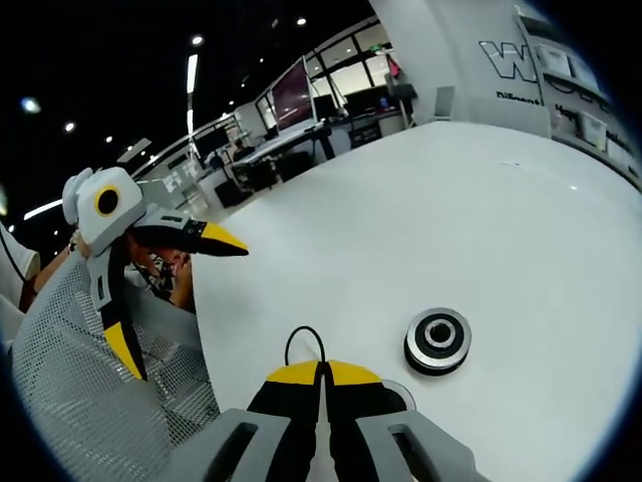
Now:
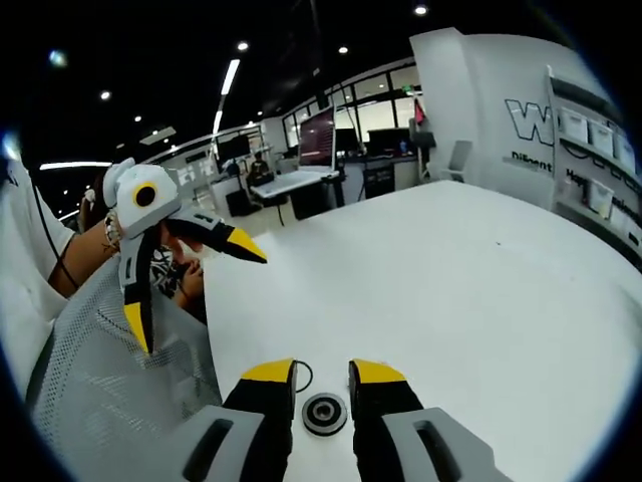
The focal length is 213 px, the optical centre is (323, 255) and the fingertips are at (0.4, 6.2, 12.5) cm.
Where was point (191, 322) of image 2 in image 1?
[179, 318]
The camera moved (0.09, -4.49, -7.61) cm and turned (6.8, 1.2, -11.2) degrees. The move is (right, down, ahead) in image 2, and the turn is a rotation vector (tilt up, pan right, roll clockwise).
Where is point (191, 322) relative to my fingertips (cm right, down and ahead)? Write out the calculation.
Match in image 1: (179, 318)
Lens distortion: too large to triangulate
Estimated depth: about 27.9 cm
Right of the camera: about -21.1 cm
Down from the camera: about 10.7 cm
From the fingertips = (right, down, depth) - fingertips = (-21.1, 10.7, 27.9) - (0.4, 6.2, 12.5) = (-21.5, 4.5, 15.4) cm
Between the fingers? no
